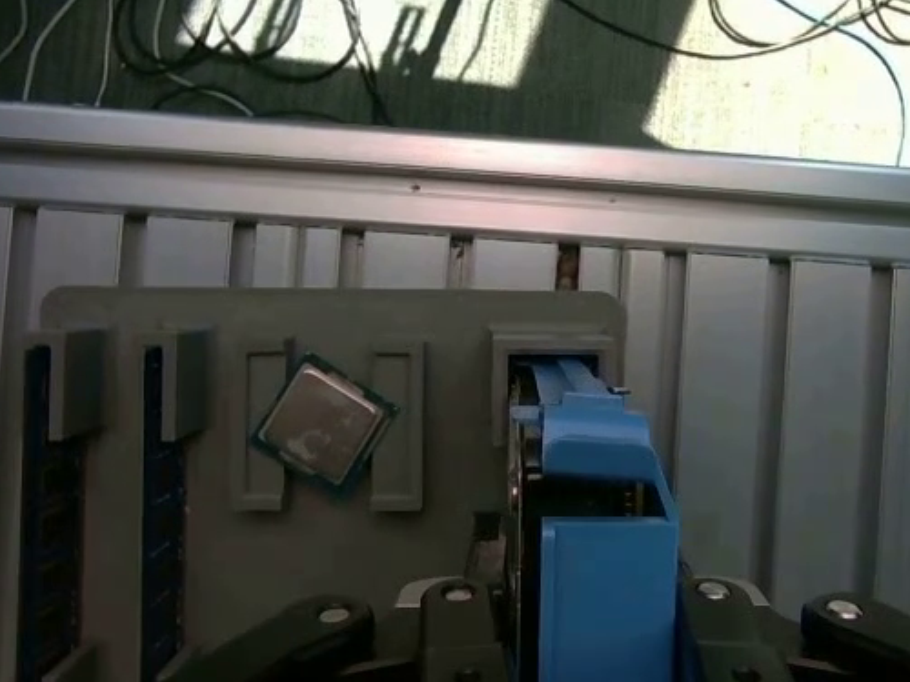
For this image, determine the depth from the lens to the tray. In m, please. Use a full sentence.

From the viewpoint of this photo, the tray is 0.249m away.

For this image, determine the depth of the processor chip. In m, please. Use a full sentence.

From the viewpoint of this photo, the processor chip is 0.243m away.

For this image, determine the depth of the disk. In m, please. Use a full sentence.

From the viewpoint of this photo, the disk is 0.107m away.

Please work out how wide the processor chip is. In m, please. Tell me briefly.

The true width of the processor chip is 0.037m.

